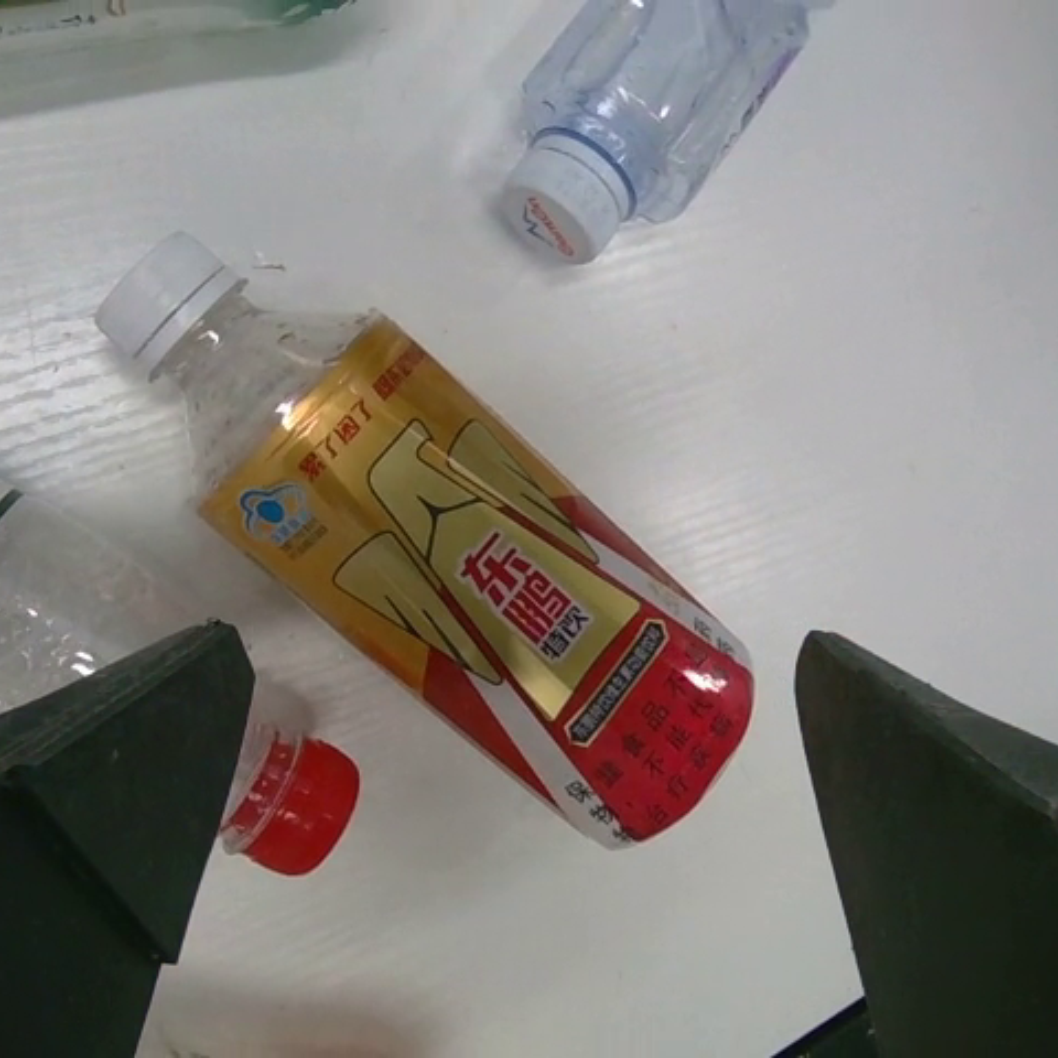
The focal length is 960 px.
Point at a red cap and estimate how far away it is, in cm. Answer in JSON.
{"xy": [305, 792], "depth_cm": 22.6}
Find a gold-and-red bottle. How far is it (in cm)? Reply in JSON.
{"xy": [375, 486], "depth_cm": 20.6}
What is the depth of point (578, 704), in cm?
22.7
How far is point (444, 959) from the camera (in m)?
0.289
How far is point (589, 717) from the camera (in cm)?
22.8
